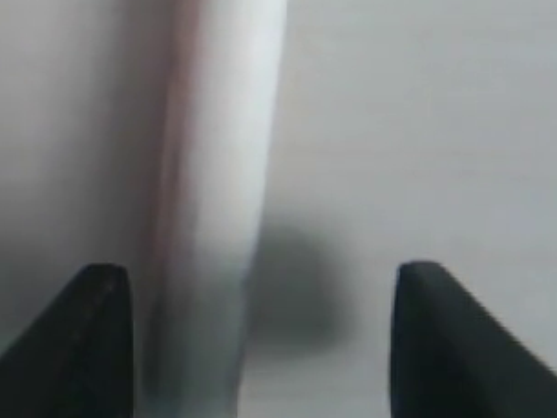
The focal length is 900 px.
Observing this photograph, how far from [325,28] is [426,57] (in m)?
0.01

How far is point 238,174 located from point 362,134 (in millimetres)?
18

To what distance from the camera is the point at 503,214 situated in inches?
5.12

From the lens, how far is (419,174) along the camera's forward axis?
0.421 ft

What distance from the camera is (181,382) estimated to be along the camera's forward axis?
13.1 cm

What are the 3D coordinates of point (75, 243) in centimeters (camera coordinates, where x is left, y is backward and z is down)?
(3.0, -13.3, 0.5)

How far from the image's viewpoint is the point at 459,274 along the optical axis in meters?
0.13

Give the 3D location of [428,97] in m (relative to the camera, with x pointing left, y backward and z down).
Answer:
(-0.021, -0.125, -0.015)

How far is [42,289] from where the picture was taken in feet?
0.44

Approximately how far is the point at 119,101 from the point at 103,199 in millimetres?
15

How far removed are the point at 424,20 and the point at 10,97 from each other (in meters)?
0.06

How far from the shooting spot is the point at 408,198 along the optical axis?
0.425ft

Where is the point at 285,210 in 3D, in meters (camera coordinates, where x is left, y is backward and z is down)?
(-0.001, -0.131, 0.000)

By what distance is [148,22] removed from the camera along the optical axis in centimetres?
12.2

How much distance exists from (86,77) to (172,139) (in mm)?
15

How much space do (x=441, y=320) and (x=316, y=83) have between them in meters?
0.04

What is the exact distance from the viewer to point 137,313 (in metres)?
0.14

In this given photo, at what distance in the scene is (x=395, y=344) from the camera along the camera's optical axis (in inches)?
4.61
